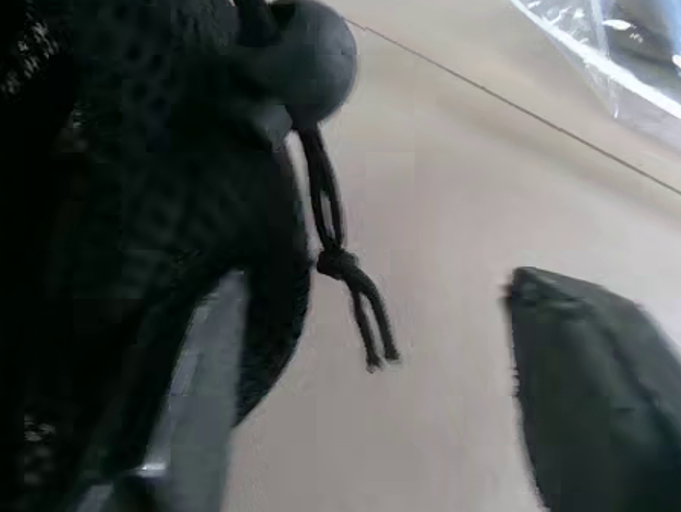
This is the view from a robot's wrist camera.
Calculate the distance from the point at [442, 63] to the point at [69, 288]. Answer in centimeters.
~21.2 cm.

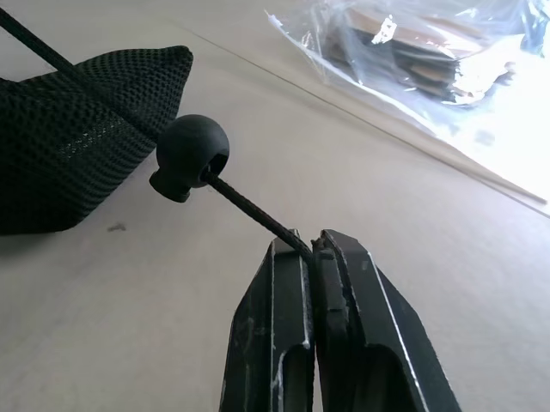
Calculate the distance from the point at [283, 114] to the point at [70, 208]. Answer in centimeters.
~16.8 cm.

